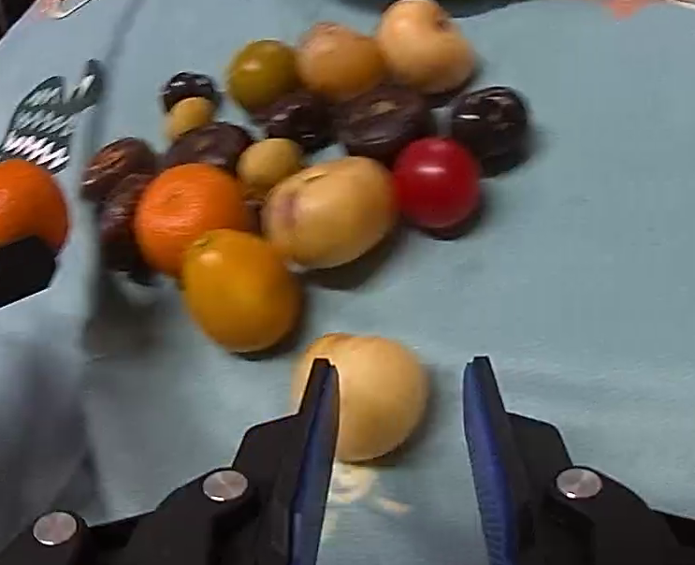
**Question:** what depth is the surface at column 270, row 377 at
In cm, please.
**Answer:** About 19.3 cm.

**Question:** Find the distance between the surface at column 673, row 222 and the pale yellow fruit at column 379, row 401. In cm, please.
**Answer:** About 11.4 cm.

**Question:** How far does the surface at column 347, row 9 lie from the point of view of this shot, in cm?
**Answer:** About 30.3 cm.

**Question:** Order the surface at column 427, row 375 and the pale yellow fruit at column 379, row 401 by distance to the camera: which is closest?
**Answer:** The pale yellow fruit at column 379, row 401.

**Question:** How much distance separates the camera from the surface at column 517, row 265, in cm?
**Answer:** About 18.4 cm.

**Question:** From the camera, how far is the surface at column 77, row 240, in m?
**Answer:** About 0.272 m.

